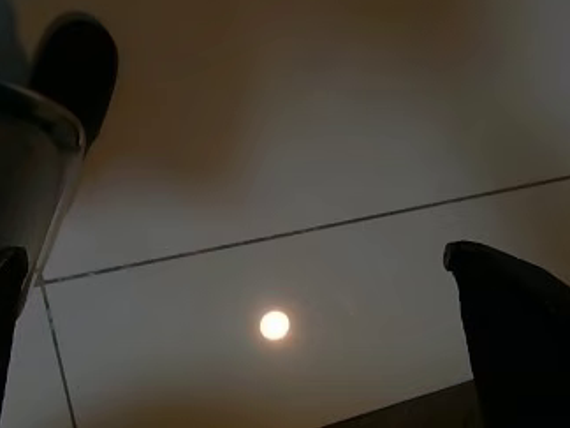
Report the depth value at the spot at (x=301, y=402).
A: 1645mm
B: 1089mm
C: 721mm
C
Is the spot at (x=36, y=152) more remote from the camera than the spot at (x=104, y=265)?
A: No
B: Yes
A
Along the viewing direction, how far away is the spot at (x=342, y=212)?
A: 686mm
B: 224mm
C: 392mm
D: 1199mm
A
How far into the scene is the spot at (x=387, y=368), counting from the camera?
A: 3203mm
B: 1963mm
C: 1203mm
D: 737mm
D
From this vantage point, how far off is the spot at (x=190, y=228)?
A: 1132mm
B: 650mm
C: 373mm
B
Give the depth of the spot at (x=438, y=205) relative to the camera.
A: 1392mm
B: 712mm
B
